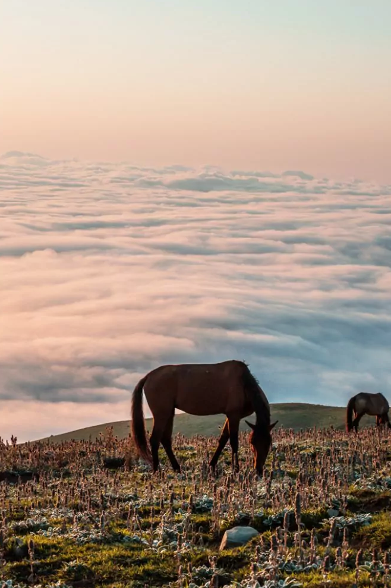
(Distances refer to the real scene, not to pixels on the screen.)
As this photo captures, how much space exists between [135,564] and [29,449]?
13145 mm

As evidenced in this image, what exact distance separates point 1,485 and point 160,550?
828cm

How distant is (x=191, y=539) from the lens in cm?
1469

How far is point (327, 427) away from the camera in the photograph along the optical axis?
1545 inches

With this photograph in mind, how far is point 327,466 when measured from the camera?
18758mm

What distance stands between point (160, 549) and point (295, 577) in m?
2.94

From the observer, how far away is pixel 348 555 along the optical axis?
1256 centimetres

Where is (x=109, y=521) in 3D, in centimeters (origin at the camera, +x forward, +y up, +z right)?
(1610, -433, -163)

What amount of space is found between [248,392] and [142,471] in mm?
3682

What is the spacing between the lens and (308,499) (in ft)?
51.9

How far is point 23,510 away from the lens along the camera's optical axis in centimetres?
1820

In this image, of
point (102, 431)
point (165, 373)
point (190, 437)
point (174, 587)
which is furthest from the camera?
point (102, 431)

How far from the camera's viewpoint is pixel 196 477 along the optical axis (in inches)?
777

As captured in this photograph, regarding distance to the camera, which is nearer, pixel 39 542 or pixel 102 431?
pixel 39 542

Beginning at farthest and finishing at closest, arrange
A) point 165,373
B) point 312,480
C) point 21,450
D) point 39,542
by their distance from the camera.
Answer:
point 21,450, point 165,373, point 312,480, point 39,542

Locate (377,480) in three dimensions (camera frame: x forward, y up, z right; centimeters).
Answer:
(1729, -382, 372)

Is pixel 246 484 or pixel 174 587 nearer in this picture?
pixel 174 587

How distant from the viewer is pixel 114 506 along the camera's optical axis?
16.8 m

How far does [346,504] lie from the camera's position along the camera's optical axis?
1501 centimetres

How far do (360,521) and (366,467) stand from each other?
4.23m

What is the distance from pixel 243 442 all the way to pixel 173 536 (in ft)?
38.5

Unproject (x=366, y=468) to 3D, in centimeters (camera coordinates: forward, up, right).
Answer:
(1868, -386, 379)

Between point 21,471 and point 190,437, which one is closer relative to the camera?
point 21,471
